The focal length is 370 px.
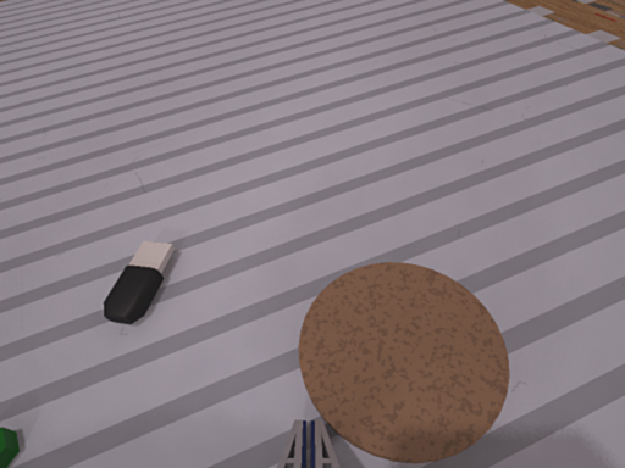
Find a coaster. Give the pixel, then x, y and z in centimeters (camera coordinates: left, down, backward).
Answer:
[403,362], at (-3.9, 5.5, -15.8)

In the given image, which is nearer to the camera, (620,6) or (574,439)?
(574,439)

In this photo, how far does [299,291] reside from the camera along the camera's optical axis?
0.624ft

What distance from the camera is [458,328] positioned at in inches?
6.51

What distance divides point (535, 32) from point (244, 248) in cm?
34.7

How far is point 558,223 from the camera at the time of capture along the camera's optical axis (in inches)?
7.98

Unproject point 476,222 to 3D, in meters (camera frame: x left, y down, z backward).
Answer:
(-0.092, -0.006, -0.209)

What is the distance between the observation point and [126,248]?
0.726 feet

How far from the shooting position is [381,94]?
30.6 centimetres

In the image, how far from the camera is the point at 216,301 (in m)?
0.191

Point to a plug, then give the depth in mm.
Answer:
[138, 283], 188 mm

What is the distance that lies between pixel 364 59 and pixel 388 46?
0.107 ft

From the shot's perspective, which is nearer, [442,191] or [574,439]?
[574,439]

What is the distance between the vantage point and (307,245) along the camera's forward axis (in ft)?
0.687

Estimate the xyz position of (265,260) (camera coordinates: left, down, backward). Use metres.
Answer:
(0.026, 0.014, -0.206)

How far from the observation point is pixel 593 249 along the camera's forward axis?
190mm

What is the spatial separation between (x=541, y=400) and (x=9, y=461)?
0.214 metres

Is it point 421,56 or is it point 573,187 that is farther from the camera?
point 421,56

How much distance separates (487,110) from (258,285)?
8.46 inches
